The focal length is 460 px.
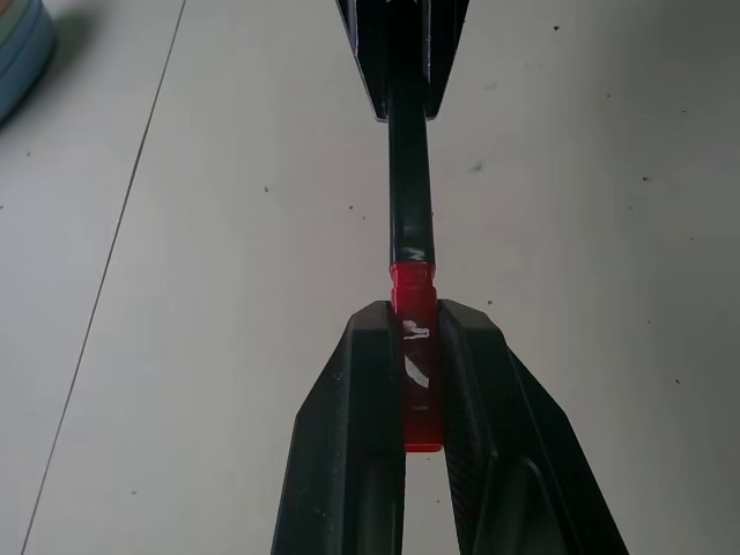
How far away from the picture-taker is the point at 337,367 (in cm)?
7.4

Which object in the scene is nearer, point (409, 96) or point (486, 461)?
point (486, 461)

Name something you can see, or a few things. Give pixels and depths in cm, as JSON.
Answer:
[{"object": "small bright red plastic cap", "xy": [415, 347], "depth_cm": 8.9}, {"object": "thin black plastic marker", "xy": [408, 186], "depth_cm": 9.9}]

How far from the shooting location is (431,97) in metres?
0.106

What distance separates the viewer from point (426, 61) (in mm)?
103

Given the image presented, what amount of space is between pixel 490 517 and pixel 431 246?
52 mm

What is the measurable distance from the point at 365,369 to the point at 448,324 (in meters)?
0.021

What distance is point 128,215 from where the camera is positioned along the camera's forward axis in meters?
0.247

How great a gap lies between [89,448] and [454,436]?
17.7cm

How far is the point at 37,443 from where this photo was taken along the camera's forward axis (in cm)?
20.2

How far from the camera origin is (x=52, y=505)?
0.183m

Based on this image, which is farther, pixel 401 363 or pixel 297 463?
pixel 401 363

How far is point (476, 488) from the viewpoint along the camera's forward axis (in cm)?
6.4

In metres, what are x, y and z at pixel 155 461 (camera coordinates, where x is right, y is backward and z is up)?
(-0.080, -0.168, -0.068)

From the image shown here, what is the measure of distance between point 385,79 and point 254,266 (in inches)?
4.15

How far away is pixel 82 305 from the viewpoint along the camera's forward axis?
23.0cm

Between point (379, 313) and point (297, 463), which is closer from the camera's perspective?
point (297, 463)

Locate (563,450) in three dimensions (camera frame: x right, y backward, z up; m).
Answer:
(0.026, -0.061, -0.023)
